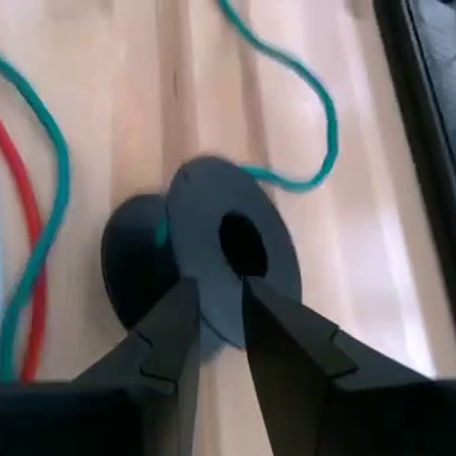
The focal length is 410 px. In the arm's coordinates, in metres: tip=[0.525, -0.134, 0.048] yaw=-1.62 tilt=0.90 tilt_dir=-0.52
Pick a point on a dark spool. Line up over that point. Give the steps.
Dark spool: at (201, 216)
Where the gripper would land: (205, 300)
Offset right in the image ≈ -0.001 m
Offset up in the image ≈ 0.025 m
Image right, in the arm's axes = (cos(yaw), sin(yaw)) = (cos(-1.62), sin(-1.62)) = (-0.049, -0.999)
Image up, in the arm's axes = (-sin(yaw), cos(yaw)) = (0.999, -0.049)
Move = offset right × image right + offset up × image up = -0.001 × (-0.049, -0.999) + 0.025 × (0.999, -0.049) = (0.025, 0.000) m
New position = tip + move = (0.525, -0.134) + (0.025, 0.000) = (0.550, -0.134) m
Distance to move = √(0.025² + 0.000²) = 0.025 m
Lined up before moving (within 0.02 m)? 0.025 ≥ 0.02, so no
